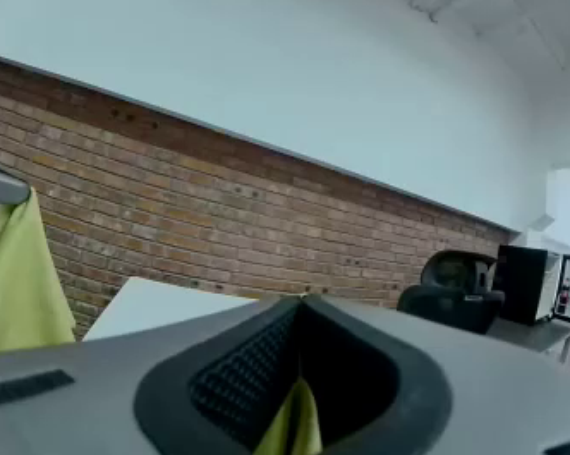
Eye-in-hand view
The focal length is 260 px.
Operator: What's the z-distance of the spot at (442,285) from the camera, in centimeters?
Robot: The depth is 86.9 cm.
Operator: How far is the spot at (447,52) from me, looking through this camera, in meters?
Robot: That's 1.377 m.
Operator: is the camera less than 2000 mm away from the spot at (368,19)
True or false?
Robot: True.
